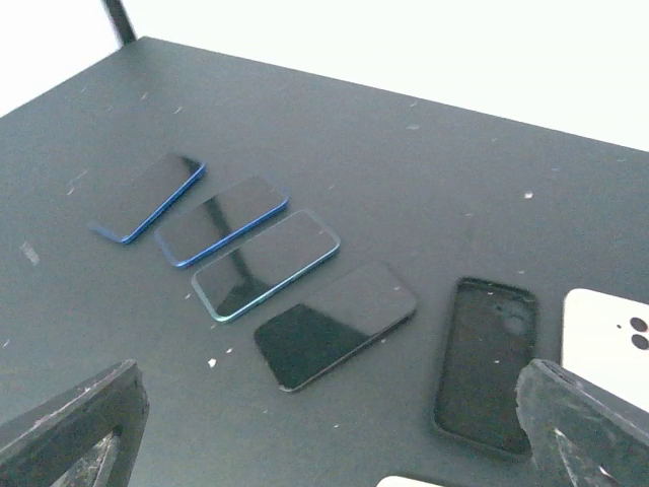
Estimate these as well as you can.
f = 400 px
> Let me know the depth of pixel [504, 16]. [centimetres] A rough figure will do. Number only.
47
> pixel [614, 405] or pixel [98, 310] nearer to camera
pixel [614, 405]
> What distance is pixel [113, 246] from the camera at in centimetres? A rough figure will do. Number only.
45
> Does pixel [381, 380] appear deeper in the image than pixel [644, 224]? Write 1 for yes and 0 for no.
0
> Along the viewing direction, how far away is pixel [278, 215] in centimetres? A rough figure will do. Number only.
46
